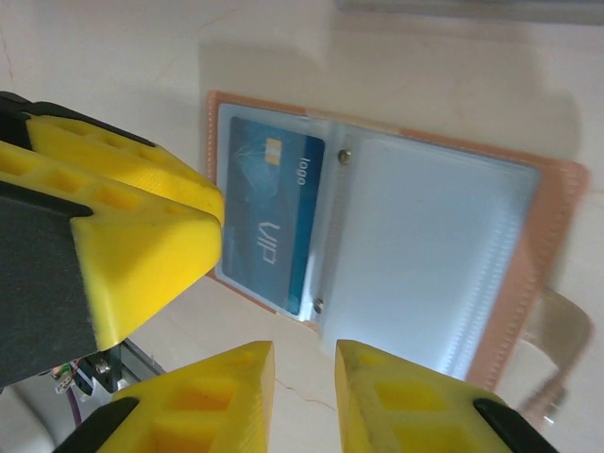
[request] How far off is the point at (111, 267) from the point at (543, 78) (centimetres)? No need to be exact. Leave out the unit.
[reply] 13
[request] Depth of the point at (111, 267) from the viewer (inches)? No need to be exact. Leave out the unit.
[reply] 3
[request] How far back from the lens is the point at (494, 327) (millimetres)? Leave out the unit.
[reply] 126
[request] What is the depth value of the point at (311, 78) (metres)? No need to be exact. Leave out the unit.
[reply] 0.15
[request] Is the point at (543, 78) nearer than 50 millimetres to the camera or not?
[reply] No.
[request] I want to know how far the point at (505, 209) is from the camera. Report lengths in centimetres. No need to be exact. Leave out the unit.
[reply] 11
